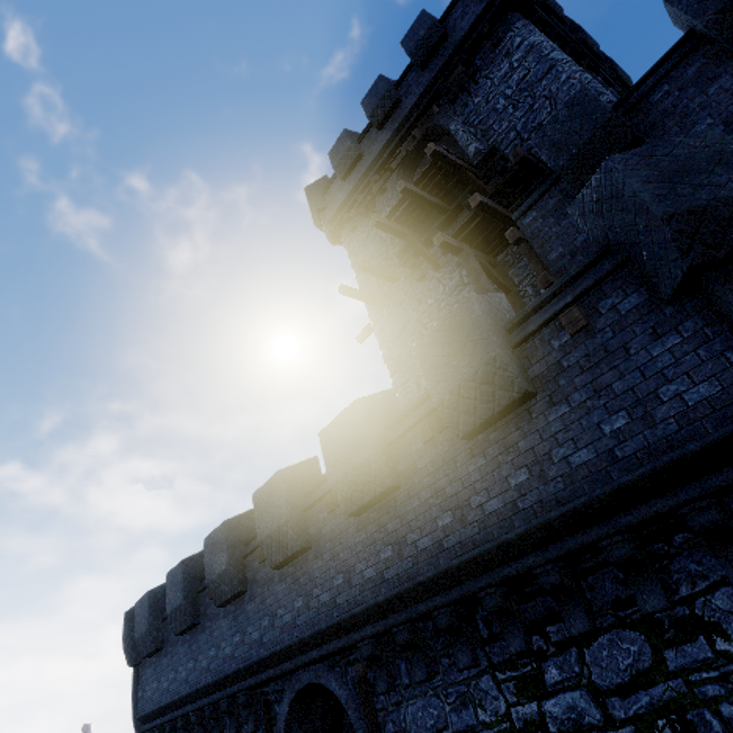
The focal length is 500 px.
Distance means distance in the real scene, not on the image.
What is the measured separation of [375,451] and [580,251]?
573 cm

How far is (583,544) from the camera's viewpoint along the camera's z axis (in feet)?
21.5

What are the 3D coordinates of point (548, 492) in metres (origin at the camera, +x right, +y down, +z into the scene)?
(2.38, 1.66, 6.93)

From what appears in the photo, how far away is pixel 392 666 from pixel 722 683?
5.08 metres

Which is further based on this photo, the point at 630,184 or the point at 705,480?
the point at 630,184

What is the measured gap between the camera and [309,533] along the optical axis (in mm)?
10823

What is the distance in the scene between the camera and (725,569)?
5.67m

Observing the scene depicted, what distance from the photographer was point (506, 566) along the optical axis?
7.30 meters

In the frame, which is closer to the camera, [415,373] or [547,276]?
[547,276]

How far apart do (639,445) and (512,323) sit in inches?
98.6

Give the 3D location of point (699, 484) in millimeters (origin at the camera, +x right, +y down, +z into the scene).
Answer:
(3520, 1258, 5760)

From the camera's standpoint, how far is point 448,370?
7972mm

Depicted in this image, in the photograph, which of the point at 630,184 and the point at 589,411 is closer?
the point at 630,184

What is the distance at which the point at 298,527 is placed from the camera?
10735mm

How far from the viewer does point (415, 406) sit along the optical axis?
9.18m

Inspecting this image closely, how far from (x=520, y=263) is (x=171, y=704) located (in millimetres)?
16243

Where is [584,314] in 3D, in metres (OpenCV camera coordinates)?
(2.89, -0.71, 7.03)

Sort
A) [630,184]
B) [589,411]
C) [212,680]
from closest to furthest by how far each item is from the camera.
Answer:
[630,184], [589,411], [212,680]

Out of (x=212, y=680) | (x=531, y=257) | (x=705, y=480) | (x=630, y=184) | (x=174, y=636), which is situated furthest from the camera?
(x=174, y=636)

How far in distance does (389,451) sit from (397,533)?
1419 mm

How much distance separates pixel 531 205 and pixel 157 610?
16447mm

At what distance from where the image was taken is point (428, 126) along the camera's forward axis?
57.9 ft

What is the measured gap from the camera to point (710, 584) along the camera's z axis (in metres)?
5.87
